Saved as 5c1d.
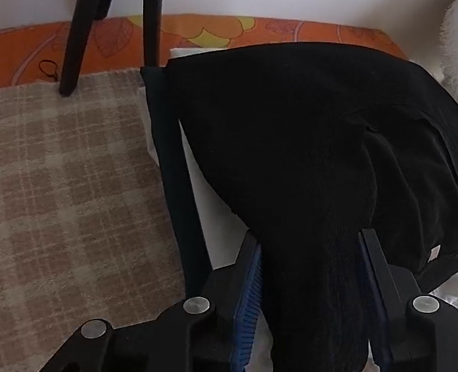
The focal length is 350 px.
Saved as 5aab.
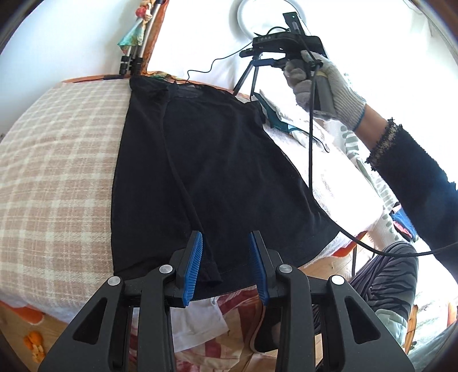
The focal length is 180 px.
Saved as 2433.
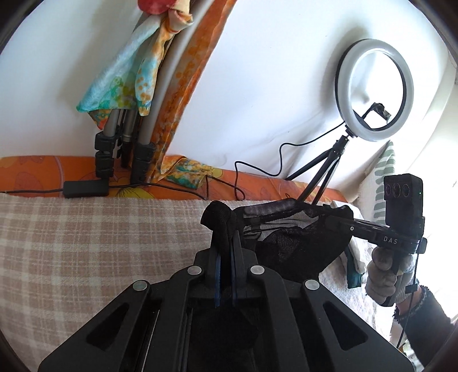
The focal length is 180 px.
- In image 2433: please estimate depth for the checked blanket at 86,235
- About 14.5 centimeters.
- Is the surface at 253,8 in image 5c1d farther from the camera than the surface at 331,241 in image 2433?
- Yep.
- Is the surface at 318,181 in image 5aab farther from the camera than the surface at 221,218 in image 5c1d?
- Yep.
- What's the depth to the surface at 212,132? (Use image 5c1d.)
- About 14.2 centimeters.
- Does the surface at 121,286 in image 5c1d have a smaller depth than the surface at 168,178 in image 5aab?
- Yep.
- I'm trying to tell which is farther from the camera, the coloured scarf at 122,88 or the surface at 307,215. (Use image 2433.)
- The surface at 307,215.
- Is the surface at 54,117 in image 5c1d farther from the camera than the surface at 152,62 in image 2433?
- Yep.
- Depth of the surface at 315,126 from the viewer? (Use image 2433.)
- About 34.3 centimeters.
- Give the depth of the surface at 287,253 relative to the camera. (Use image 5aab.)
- About 19.9 centimeters.
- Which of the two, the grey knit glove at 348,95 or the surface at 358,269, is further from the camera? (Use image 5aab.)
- The surface at 358,269.
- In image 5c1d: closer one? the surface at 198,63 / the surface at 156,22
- The surface at 198,63.
